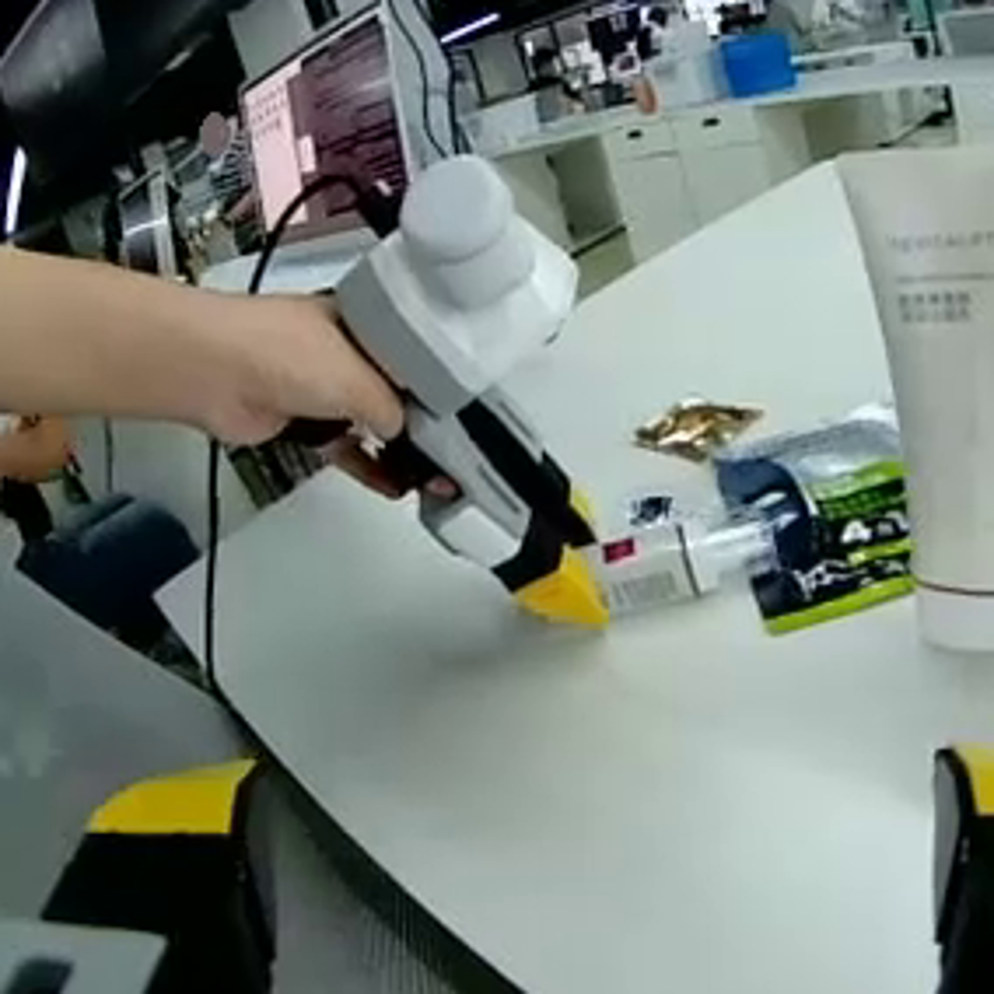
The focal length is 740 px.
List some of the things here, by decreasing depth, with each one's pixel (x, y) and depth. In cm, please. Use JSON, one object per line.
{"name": "white cabinet", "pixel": [652, 190], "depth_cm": 296.7}
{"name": "white cabinet", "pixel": [656, 134], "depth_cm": 280.1}
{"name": "white cabinet", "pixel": [722, 180], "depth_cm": 270.4}
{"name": "blue box", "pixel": [761, 61], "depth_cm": 264.1}
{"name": "white cabinet", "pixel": [722, 124], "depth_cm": 257.6}
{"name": "computer monitor", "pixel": [334, 106], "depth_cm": 66.1}
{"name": "gold foil wrapper", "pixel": [691, 428], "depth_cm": 47.6}

